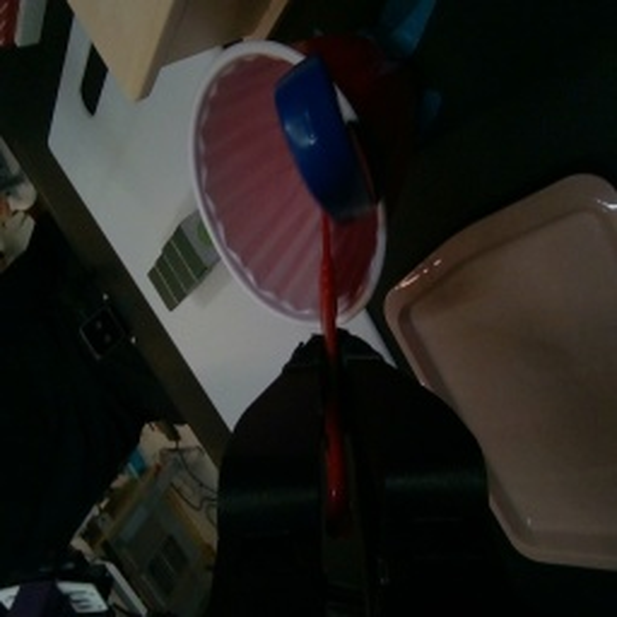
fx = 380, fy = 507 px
In camera coordinates, the point at (237,374) has a depth of 413 millimetres.
Taking the point at (249,172) as the reference, the point at (73,124) is farther away by 195 millimetres.
From the viewpoint of this photo, the point at (295,300) is 197 millimetres away.
The camera's distance to the point at (218,382) comes out to 441 millimetres.
The scene depth at the point at (143,263) is 436 millimetres.
